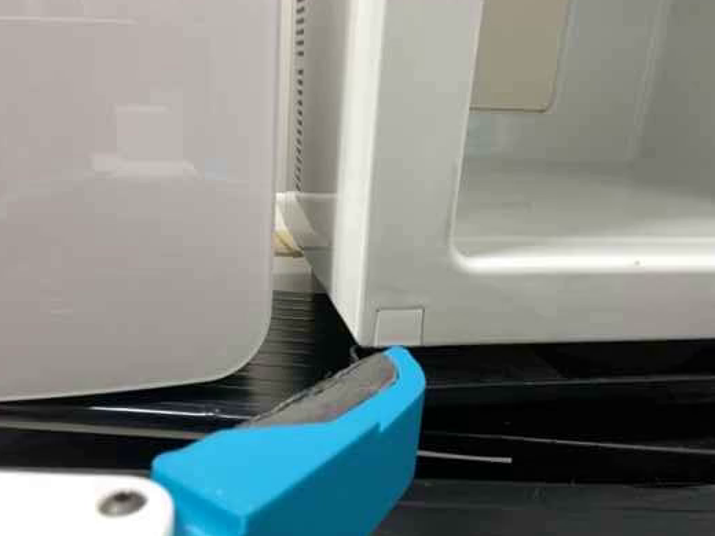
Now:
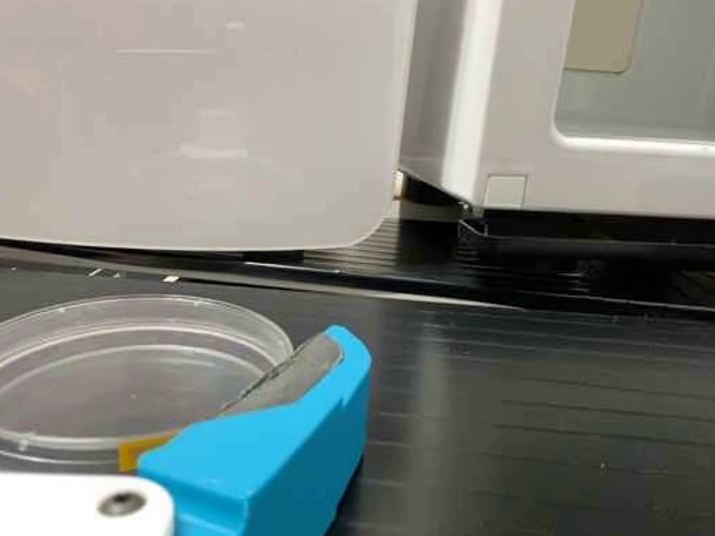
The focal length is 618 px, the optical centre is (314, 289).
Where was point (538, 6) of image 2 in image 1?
[422, 114]
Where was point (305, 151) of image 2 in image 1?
[158, 280]
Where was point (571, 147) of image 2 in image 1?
[474, 272]
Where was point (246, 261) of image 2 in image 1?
[98, 408]
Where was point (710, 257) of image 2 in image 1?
[638, 393]
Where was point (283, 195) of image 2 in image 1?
[136, 331]
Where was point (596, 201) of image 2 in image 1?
[505, 331]
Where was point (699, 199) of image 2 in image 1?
[621, 324]
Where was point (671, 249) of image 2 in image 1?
[594, 387]
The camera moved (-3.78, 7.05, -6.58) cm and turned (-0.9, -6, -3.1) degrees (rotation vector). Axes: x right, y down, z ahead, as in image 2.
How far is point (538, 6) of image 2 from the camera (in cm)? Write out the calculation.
Same point in image 1: (422, 114)
Lens distortion: small
Without the rotation = (422, 114) rotated by (0.9, 6, 3.1) degrees = (501, 107)
Parallax in y = 107 - 6 = 101 px
Pixels from centre = 107 - 289 = -182 px
Depth = (focal length * move down - pixels from centre * move ahead) / parallax = (618 * 7.05 - (-182) * (-6.58)) / 101 = (4356.9 - 1197.56) / 101 = 3159.34 / 101 = 31.3 cm
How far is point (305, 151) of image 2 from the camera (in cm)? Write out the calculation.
Same point in image 1: (158, 280)
Lens distortion: small
Without the rotation = (158, 280) rotated by (0.9, 6, 3.1) degrees = (226, 264)
Parallax in y = 264 - 151 = 113 px
Pixels from centre = 264 - 289 = -25 px
Depth = (focal length * move down - pixels from centre * move ahead) / parallax = (618 * 7.05 - (-25) * (-6.58)) / 113 = (4356.9 - 164.5) / 113 = 4192.4 / 113 = 37.1 cm
